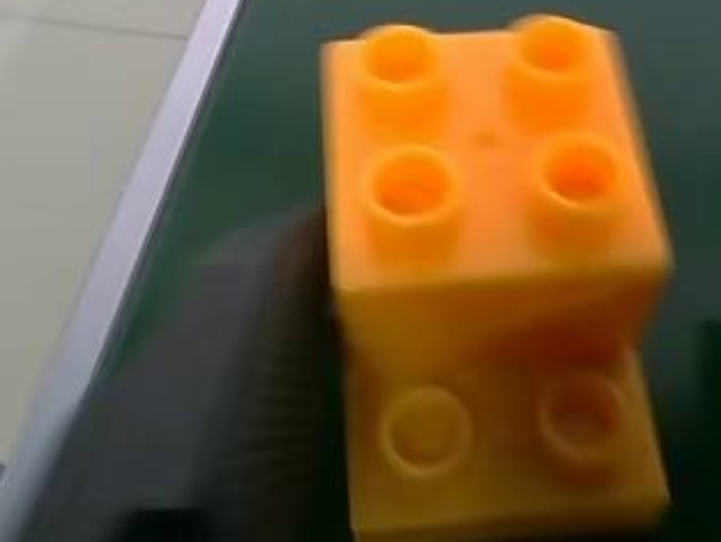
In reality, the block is 3.1 cm wide.
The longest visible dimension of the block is 5.3 cm.
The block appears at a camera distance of 8.4 cm.
